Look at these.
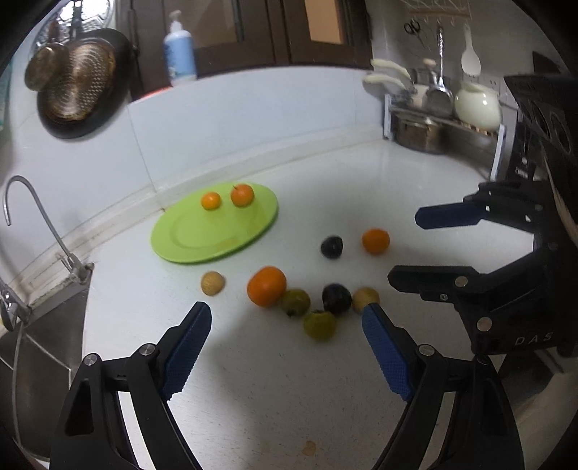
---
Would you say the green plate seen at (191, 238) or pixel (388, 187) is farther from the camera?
Pixel (388, 187).

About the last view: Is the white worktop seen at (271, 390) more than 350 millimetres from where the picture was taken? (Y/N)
N.

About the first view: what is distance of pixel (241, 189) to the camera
358 millimetres.

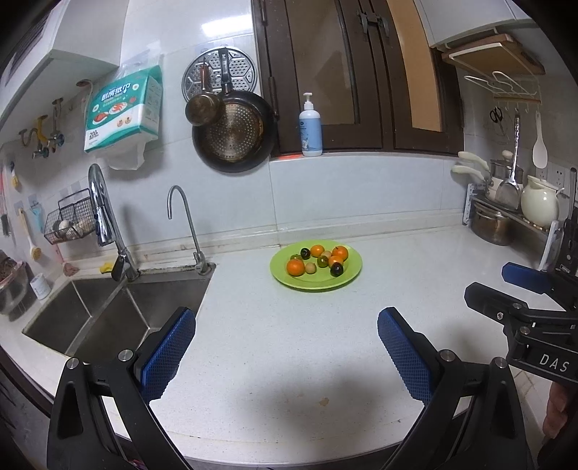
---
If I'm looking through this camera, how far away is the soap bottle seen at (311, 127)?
537 millimetres.

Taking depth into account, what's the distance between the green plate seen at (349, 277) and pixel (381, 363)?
210 millimetres.

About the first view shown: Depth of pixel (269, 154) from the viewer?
495 millimetres.

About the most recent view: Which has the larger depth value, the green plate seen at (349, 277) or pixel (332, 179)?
Pixel (332, 179).

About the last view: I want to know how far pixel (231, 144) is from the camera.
504 millimetres.

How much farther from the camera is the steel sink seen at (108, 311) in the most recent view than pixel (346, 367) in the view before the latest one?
308 millimetres.

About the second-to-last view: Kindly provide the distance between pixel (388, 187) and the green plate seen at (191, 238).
370 millimetres.

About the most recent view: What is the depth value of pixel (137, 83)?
357 millimetres.

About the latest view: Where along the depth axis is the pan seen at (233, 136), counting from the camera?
495 millimetres.

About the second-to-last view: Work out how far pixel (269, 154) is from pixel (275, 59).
276 millimetres.

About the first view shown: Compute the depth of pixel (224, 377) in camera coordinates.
168 millimetres.

